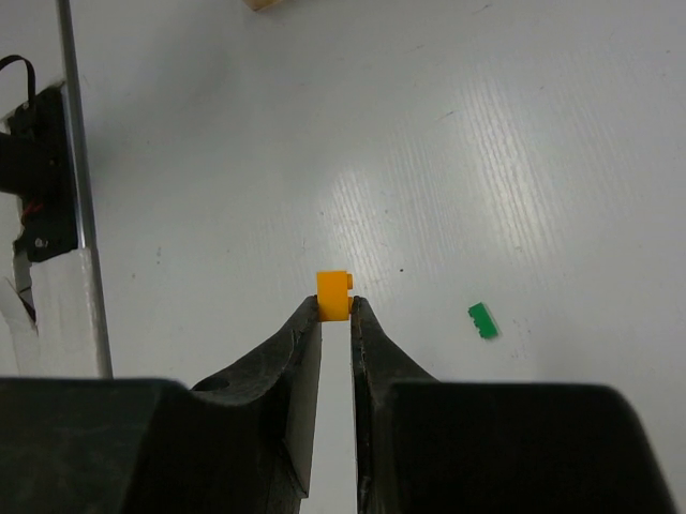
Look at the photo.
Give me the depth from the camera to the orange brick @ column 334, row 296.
133 mm
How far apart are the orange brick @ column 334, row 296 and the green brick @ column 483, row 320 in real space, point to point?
190 mm
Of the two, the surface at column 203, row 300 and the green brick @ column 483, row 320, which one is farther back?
the surface at column 203, row 300
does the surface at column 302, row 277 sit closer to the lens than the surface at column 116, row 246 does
yes
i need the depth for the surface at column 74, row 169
464 mm
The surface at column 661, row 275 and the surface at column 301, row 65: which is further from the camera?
the surface at column 301, row 65
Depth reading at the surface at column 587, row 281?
275 mm
